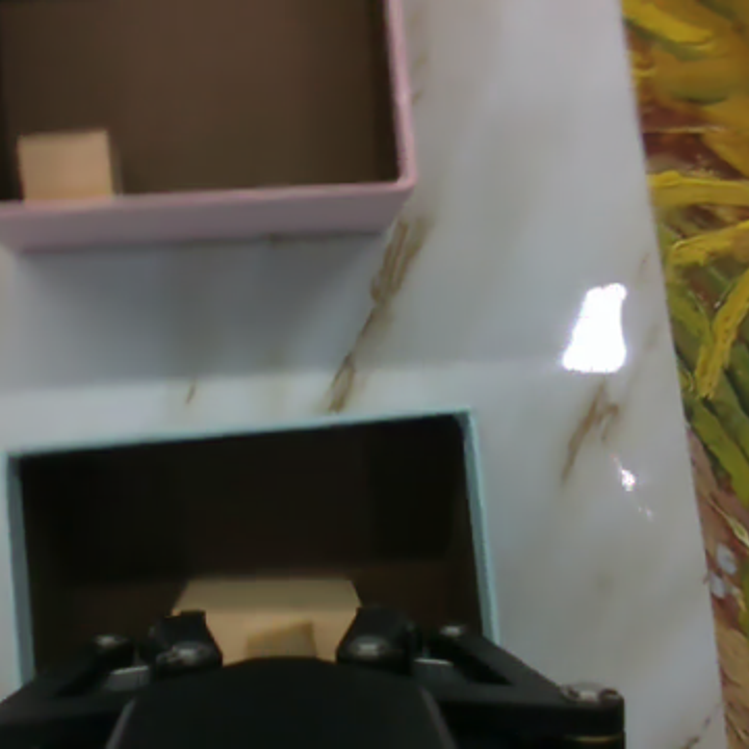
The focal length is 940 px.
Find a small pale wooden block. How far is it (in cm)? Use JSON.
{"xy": [65, 159], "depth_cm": 32.5}
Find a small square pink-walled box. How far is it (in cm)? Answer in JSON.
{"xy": [244, 92], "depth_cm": 35.7}
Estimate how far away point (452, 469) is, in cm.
32.6
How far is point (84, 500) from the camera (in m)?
0.346
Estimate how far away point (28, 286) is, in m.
0.353
